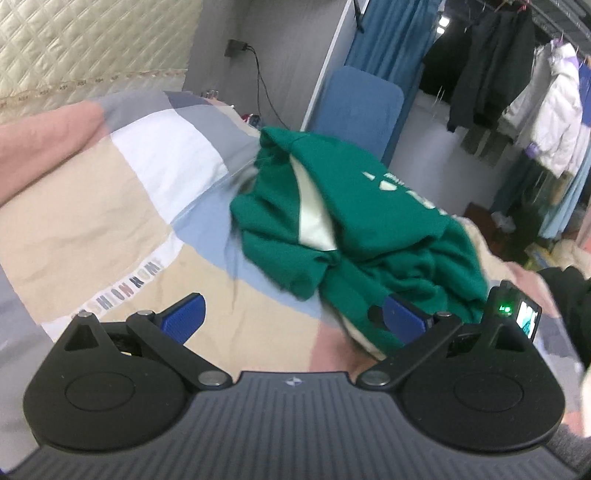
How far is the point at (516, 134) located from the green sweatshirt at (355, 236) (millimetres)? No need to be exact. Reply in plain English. The distance separating the point at (516, 134) and the green sweatshirt at (355, 236) is roughly 1581 mm.
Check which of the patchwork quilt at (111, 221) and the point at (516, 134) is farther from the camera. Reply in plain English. Comparing the point at (516, 134) and the patchwork quilt at (111, 221), the more distant object is the point at (516, 134).
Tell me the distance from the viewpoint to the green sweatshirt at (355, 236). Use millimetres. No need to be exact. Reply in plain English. The distance between the lens and the green sweatshirt at (355, 236) is 354 mm.
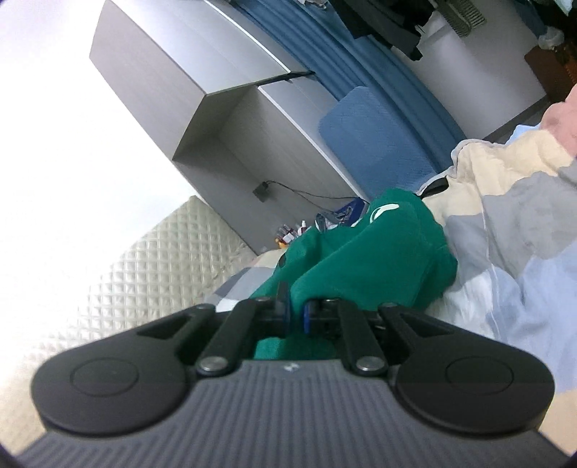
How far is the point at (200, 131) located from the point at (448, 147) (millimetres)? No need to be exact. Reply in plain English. The distance separating the point at (200, 131) and the point at (448, 147) is roughly 1721 mm.
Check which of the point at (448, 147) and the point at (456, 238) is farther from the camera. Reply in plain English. Comparing the point at (456, 238) and the point at (448, 147), the more distant object is the point at (448, 147).
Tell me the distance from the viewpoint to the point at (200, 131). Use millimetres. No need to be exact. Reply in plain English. The distance between the lens and the point at (200, 131) is 1342 mm.
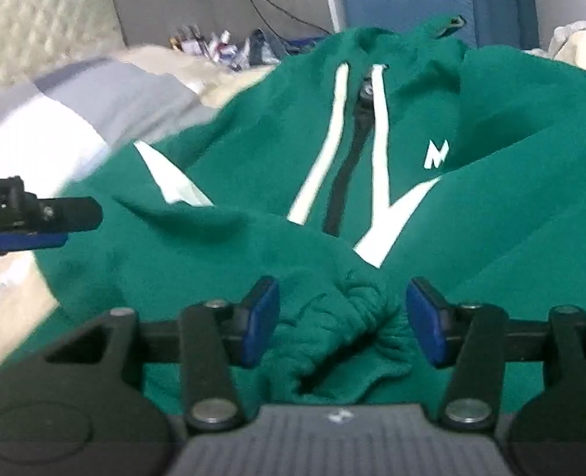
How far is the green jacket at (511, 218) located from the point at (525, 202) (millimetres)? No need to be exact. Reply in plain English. The distance separating the green jacket at (511, 218) and the point at (525, 202) is roughly 13 mm.
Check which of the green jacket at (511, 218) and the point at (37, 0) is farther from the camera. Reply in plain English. Comparing the point at (37, 0) and the green jacket at (511, 218), the more distant object is the point at (37, 0).
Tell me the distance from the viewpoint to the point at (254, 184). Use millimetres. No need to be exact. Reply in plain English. The distance between the lens and the point at (254, 184) is 401 mm.
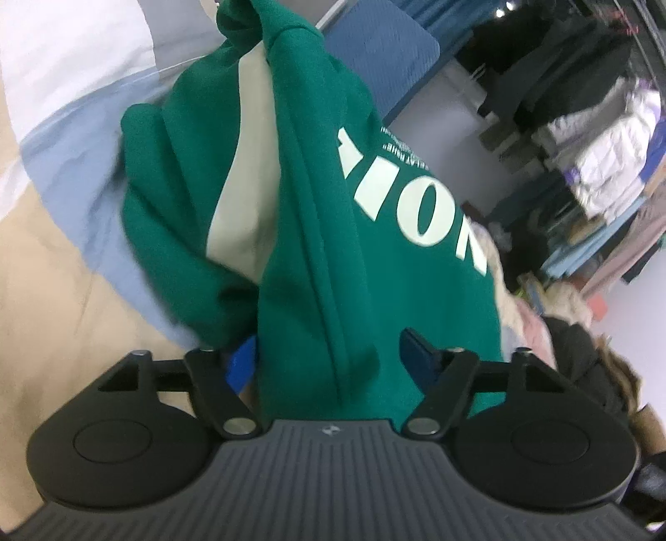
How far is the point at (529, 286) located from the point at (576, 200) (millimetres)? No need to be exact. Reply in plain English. The distance separating the point at (529, 286) and the point at (576, 200) is roughly 631 mm.
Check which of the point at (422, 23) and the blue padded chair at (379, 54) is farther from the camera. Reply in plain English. Comparing the blue padded chair at (379, 54) and the point at (422, 23), the more distant object is the point at (422, 23).
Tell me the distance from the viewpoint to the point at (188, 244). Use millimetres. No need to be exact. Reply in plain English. The distance between the lens and the point at (188, 244) is 170 mm.
